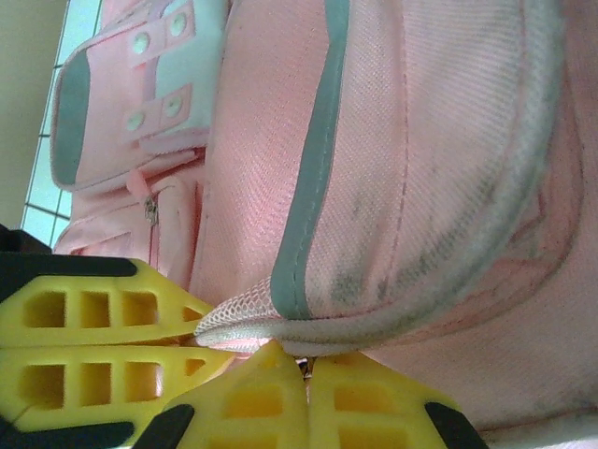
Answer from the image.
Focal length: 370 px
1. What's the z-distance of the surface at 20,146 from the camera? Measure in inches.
Around 21.8 inches.
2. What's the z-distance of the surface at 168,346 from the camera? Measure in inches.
Around 4.5 inches.
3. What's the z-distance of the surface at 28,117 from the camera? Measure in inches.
Around 21.9 inches.
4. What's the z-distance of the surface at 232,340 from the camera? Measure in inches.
Around 4.1 inches.
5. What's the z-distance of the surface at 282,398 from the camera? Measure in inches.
Around 2.7 inches.
